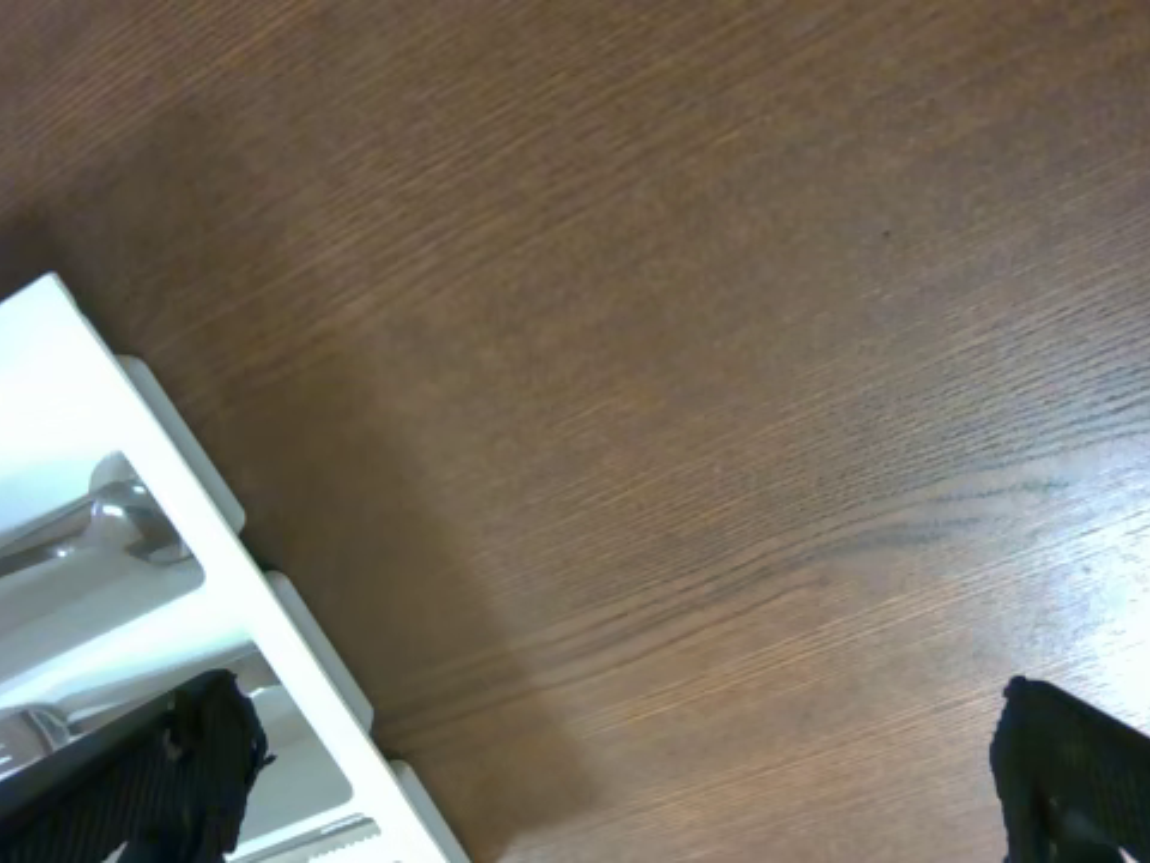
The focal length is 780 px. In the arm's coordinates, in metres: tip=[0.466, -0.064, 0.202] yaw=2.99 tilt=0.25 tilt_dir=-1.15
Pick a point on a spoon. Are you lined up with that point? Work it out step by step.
Spoon: at (113, 518)
Where the gripper would land: (700, 400)
Gap right in the image ≈ -0.259 m
Gap up in the image ≈ -0.060 m
Image right, in the arm's axes = (cos(yaw), sin(yaw)) = (cos(2.99), sin(2.99)) = (-0.989, 0.151)
Image up, in the arm's axes = (-sin(yaw), cos(yaw)) = (-0.151, -0.989)
Move = gap right × image right + gap up × image up = -0.259 × (-0.989, 0.151) + (-0.060) × (-0.151, -0.989) = (0.265, 0.020) m
Target = tip + move = (0.466, -0.064) + (0.265, 0.020) = (0.731, -0.044) m
Distance to move = √(0.265² + 0.020²) = 0.266 m
Lined up (within 0.02 m)? 0.266 ≥ 0.02, so no
